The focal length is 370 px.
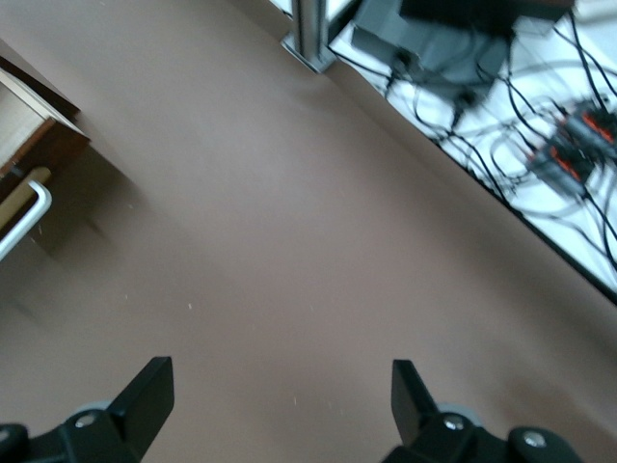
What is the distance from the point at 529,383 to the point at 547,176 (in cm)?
32.3

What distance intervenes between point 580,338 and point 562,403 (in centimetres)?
10.5

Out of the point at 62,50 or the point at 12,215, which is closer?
the point at 12,215

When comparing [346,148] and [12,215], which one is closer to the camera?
[12,215]

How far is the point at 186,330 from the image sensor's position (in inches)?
23.00

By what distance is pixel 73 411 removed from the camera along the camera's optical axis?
57.6cm

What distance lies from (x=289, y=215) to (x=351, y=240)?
106 mm

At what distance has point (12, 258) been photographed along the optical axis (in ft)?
1.950

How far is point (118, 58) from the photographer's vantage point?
62.0 centimetres

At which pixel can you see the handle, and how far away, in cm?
(24, 217), 47.8 cm

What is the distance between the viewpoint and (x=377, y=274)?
1.929ft

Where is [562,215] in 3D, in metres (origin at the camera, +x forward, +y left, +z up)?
(0.582, -0.396, 0.027)

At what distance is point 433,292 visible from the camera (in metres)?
0.585

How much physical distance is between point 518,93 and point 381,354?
0.472m

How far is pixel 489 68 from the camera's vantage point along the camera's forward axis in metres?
0.568

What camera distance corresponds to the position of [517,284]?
1.917 feet

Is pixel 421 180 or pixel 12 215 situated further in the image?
pixel 421 180

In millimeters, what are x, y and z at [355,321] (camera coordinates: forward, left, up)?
(582, -69, -138)
